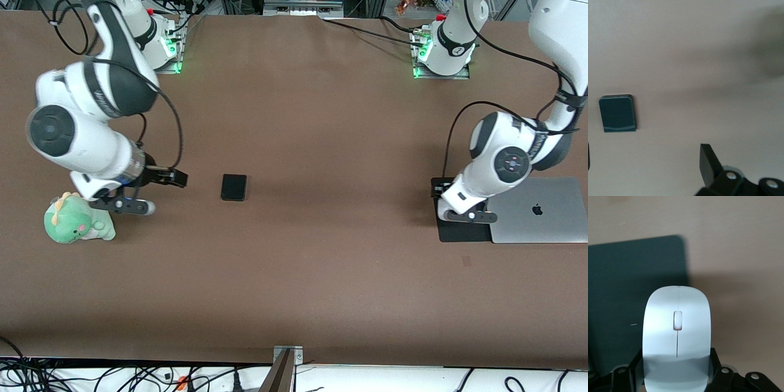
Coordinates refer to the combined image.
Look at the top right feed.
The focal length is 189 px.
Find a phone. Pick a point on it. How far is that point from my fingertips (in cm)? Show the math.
Where the fingertips would meet: at (646, 148), depth ≈ 16.4 cm
Phone: at (617, 114), depth ≈ 40.5 cm
Forward = object depth - fingertip depth = 40.5 - 16.4 = 24.1 cm
Right of the fingertips ≈ -7.7 cm
Down from the fingertips ≈ 1.3 cm
Straight-line distance = √(forward² + right² + down²) = √(24.1² + (-7.7)² + 1.3²) = 25.3 cm
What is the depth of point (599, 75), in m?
0.399
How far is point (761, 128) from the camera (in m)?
0.408
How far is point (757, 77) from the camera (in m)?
0.379
